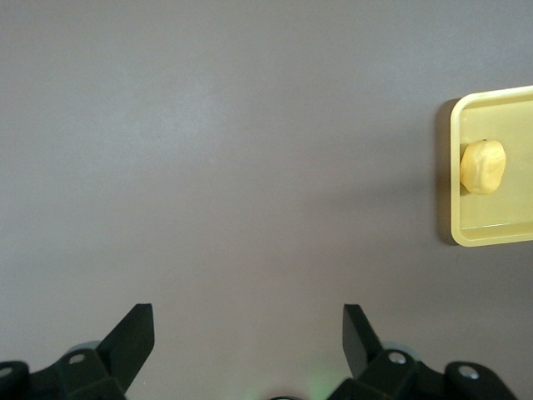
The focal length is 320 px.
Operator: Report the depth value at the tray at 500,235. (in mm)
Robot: Somewhere near 564 mm.
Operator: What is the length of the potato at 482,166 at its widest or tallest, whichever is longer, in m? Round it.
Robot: About 0.09 m, I think.
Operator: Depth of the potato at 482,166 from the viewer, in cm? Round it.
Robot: Around 51 cm.
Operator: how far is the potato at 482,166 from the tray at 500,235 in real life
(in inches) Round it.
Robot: 6 in
